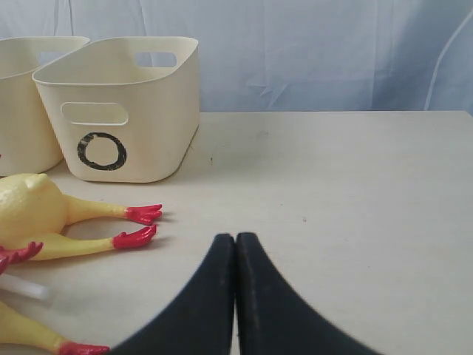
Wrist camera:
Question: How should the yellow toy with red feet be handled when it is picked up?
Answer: It should be grasped gently around its body so that the thin legs are not pulled or twisted.

Question: From fingertips to the chicken @ [29, 203], what's the distance, in millimeters? Tell me briefly.
Answer: The chicken @ [29, 203] is 312 mm away.

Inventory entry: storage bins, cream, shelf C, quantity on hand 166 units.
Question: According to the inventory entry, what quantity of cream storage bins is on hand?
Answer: The quantity on hand is 166 units.

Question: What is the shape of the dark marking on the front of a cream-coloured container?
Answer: A circular ring

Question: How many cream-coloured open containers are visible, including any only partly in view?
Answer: Two containers

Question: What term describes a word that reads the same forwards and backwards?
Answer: A palindrome

